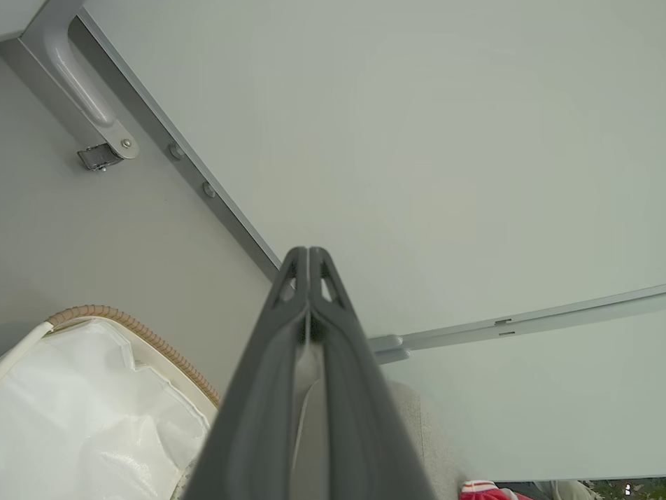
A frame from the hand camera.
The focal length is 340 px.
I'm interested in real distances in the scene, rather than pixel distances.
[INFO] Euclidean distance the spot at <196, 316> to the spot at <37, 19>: 499 mm
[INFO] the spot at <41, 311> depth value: 395 mm
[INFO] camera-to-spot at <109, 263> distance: 495 mm
